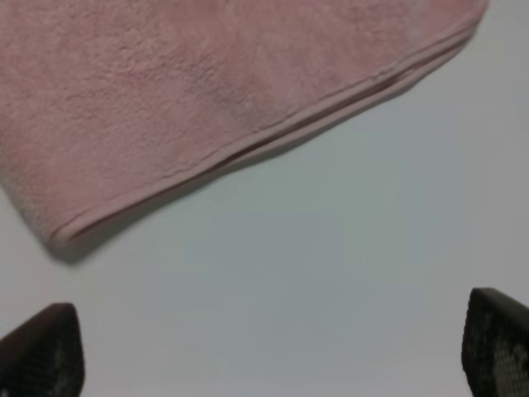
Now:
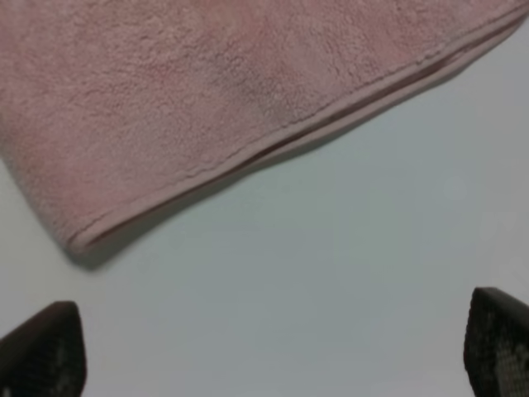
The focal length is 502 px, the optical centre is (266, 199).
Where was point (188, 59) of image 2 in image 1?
[165, 68]
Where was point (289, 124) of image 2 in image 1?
[259, 130]
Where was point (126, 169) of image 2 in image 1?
[106, 169]
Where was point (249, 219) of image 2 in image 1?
[221, 218]
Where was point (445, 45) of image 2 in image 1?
[397, 62]
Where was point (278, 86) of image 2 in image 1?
[249, 95]
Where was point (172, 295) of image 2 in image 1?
[148, 290]
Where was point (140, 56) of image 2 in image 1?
[119, 65]
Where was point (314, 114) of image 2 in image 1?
[281, 121]
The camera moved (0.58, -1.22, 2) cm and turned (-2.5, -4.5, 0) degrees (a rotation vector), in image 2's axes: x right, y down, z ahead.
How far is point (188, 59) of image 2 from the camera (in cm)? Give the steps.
Match in image 1: (165, 68)
Lens distortion: small
Without the rotation = (165, 68) rotated by (2.5, 4.5, 0) degrees = (204, 46)
Disparity in x = 204 - 188 = 16 px
Pixels from centre = 204 - 266 = -62 px
Depth = (focal length * move right - pixels from centre * move ahead) / disparity = (502 * 0.58 - (-62) * 2) / 16 = (291.16 - (-124)) / 16 = 415.16 / 16 = 25.9 cm
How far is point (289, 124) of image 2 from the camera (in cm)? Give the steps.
Match in image 1: (259, 130)
Lens distortion: small
Without the rotation = (259, 130) rotated by (2.5, 4.5, 0) degrees = (299, 107)
Disparity in y = 107 - 124 = -17 px
Pixels from centre = 107 - 199 = -92 px
Depth = (focal length * move down - pixels from centre * move ahead) / disparity = (502 * (-1.22) - (-92) * 2) / (-17) = (-612.44 - (-184)) / (-17) = -428.44 / (-17) = 25.2 cm
